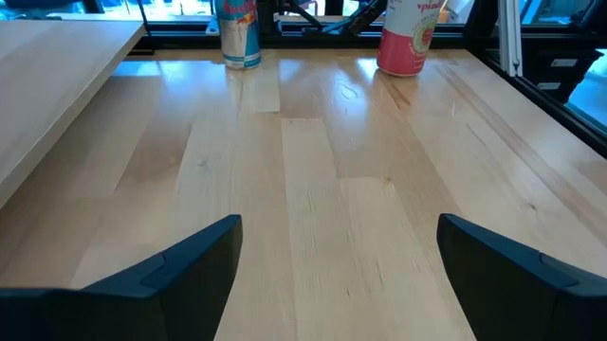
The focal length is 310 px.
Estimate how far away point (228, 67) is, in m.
0.427
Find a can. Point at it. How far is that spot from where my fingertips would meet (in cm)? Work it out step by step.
Where the fingertips would meet: pixel (334, 227), depth ~ 11.0 cm
Can: pixel (412, 14), depth ~ 36.6 cm
Ahead = object depth - fingertip depth = 36.6 - 11.0 = 25.6 cm
Right of the fingertips ~ 11.7 cm
Down from the fingertips ~ -21.1 cm
Straight-line distance = sqrt(ahead**2 + right**2 + down**2) = sqrt(25.6**2 + 11.7**2 + (-21.1)**2) = 35.2 cm
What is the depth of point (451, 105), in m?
0.377
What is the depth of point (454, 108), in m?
0.371
